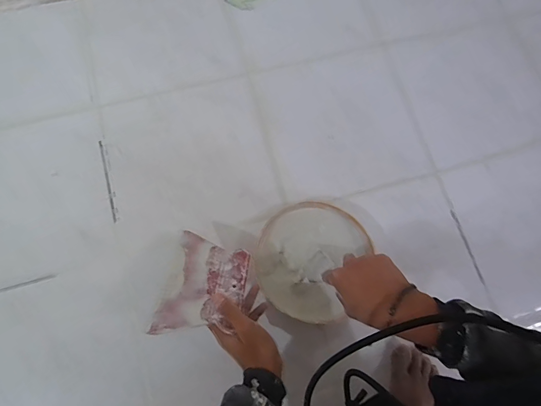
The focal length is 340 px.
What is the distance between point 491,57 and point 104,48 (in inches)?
31.42

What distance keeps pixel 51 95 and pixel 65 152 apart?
122 mm

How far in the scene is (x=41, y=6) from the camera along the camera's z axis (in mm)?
721

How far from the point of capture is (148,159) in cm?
65.2

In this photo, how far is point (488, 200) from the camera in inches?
25.52

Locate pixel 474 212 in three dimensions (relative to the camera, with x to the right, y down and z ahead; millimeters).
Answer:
(380, 17, 643)

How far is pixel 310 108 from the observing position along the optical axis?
683 millimetres

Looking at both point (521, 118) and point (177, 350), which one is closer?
point (177, 350)

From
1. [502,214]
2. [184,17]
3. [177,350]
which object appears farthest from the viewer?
[184,17]

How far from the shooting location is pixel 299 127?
0.67m

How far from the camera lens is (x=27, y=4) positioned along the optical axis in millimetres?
724

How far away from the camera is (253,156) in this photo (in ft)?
2.15

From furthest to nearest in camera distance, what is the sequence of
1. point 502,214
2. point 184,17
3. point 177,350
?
point 184,17, point 502,214, point 177,350

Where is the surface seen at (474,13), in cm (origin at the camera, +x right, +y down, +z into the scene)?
(44.2, -40.9, 74.7)

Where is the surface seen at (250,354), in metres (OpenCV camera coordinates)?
(-0.026, 0.190, 0.434)

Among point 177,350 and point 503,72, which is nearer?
point 177,350

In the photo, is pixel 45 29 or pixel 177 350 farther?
pixel 45 29

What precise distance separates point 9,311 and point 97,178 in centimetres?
25.9

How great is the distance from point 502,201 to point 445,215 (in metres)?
0.12

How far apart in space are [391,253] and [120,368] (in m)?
0.50

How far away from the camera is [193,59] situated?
2.280 ft

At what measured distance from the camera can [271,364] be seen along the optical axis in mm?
431

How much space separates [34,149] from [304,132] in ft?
1.66
